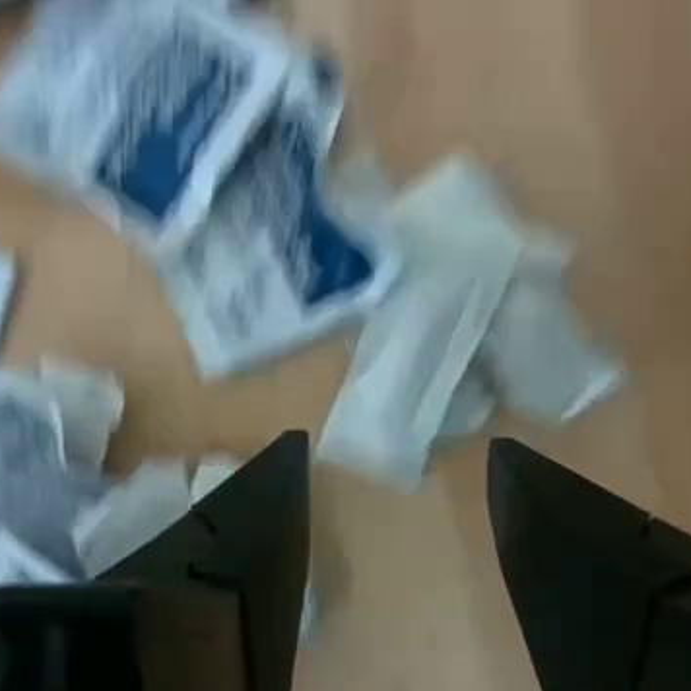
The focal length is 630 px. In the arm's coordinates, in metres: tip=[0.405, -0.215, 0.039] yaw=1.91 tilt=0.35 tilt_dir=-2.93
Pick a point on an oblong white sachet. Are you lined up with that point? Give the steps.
Oblong white sachet: pixel (414, 367)
Where the gripper would land: (395, 446)
Gap right in the picture ≈ 0.004 m
Gap up in the picture ≈ 0.017 m
Picture right, in the arm's axes = (cos(yaw), sin(yaw)) = (cos(1.91), sin(1.91)) = (-0.333, 0.943)
Picture up, in the arm's axes = (-sin(yaw), cos(yaw)) = (-0.943, -0.333)
Move = gap right × picture right + gap up × picture up = 0.004 × (-0.333, 0.943) + 0.017 × (-0.943, -0.333) = (-0.017, -0.002) m
Goal = tip + move = (0.405, -0.215) + (-0.017, -0.002) = (0.388, -0.217) m
Distance to move = √((-0.017)² + (-0.002)²) = 0.017 m
Lined up (within 0.02 m)? 0.017 < 0.02, so yes
